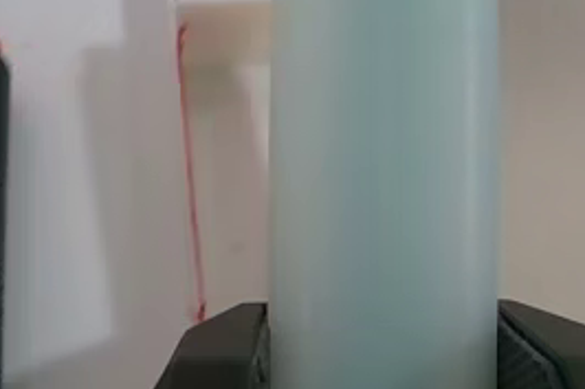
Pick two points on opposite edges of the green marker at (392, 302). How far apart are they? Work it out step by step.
Real size ≈ 2.4 cm
Opposite edges: (271, 302), (498, 302)
Size in pixels = 498 - 271 = 227 px
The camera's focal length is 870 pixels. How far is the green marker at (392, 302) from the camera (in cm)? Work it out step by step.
Depth = focal length × real size / size in pixels = 870 × 2.4 / 227 = 9.2 cm
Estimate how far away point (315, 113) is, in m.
0.092
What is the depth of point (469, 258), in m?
0.089
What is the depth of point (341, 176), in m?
0.090
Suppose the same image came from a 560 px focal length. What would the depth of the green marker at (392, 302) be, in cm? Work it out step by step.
Depth = focal length × real size / size in pixels = 560 × 2.4 / 227 = 5.9 cm
